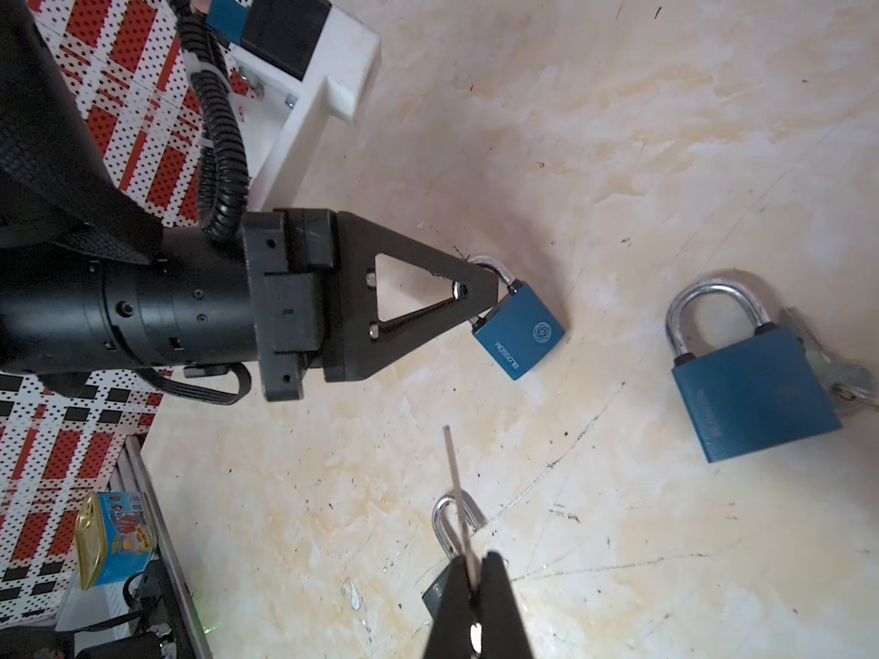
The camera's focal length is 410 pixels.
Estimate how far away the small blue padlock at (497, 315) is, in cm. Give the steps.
Physical span ≈ 3.7 cm
Edges: (474, 336), (530, 289)
Apparent span = √((530 − 474)² + (336 − 289)²) = 73 px
Depth = focal length × physical span ÷ apparent span = 410 × 3.7 ÷ 73 = 20.8 cm
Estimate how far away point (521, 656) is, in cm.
6.3
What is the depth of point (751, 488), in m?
0.161
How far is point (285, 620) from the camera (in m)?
0.304
